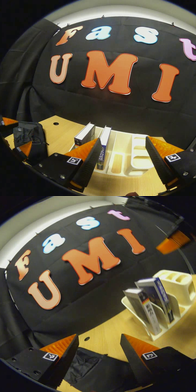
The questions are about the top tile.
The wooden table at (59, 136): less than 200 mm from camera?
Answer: no
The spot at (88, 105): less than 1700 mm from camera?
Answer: yes
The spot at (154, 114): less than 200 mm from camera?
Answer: no
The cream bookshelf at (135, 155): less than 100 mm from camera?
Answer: no
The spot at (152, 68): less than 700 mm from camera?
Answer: yes
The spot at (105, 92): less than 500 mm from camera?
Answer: no
